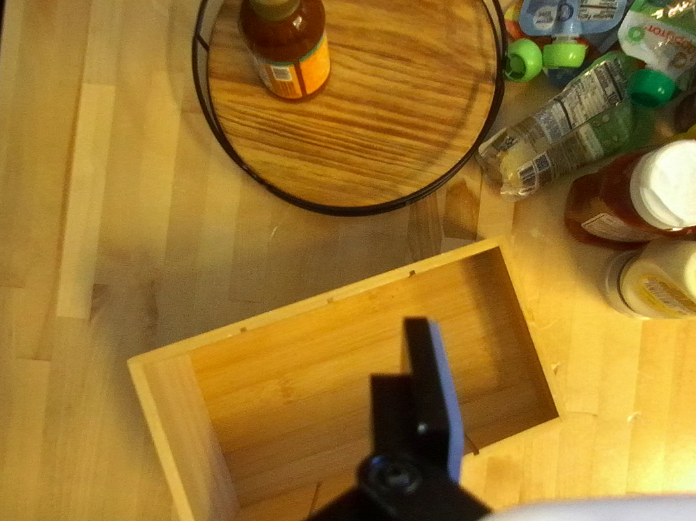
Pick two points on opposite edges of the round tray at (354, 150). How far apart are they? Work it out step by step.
True span ≈ 24.4 cm
Opposite edges: (193, 68), (501, 68)
Apparent span = 501 − 193 = 308 px
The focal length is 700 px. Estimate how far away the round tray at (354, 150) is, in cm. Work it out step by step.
Distance from the camera = focal length × true span / apparent span = 700 × 24.4 / 308 = 55.5 cm
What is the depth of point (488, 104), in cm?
54.8
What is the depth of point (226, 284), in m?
0.576
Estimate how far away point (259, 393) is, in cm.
56.2
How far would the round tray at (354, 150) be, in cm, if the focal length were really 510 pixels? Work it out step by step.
Distance from the camera = focal length × true span / apparent span = 510 × 24.4 / 308 = 40.4 cm
